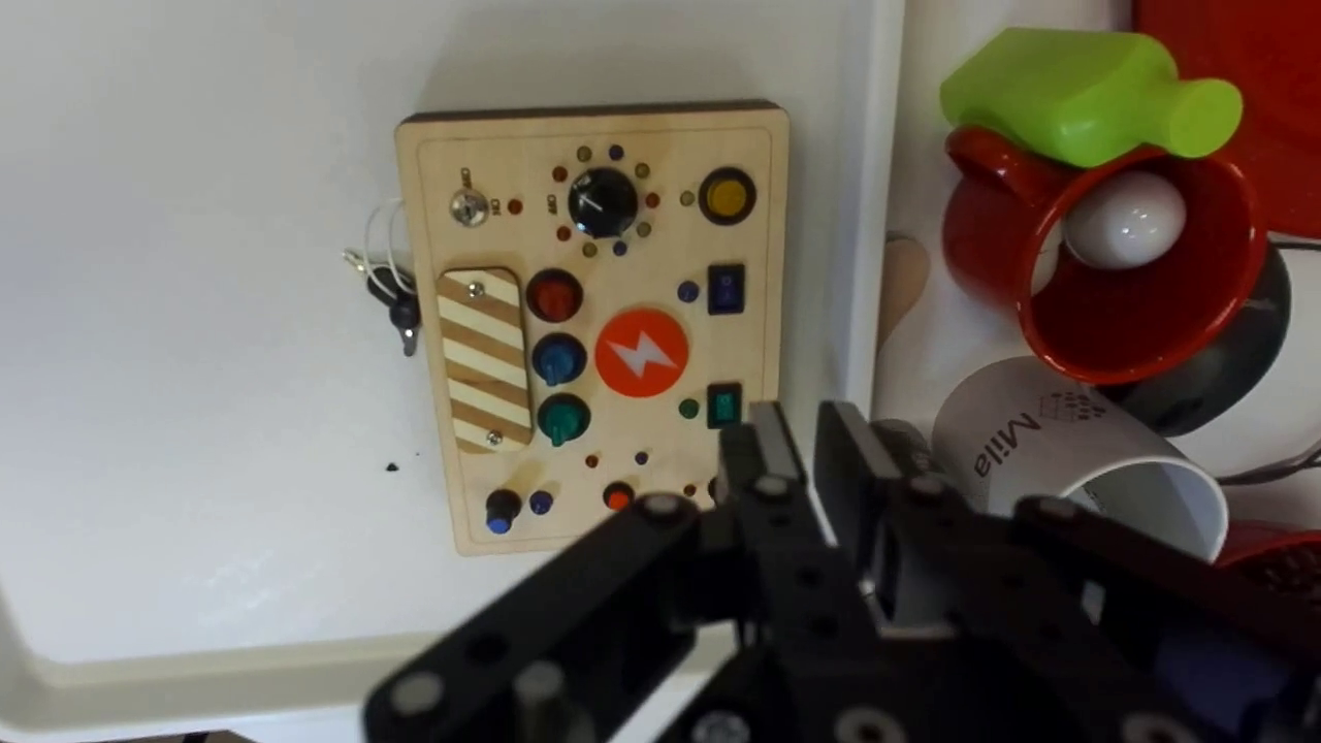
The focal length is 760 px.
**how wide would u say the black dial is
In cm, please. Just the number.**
2.7

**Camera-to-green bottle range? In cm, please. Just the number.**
24.7

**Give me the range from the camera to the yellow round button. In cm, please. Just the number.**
29.7

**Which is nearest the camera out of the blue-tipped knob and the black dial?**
black dial

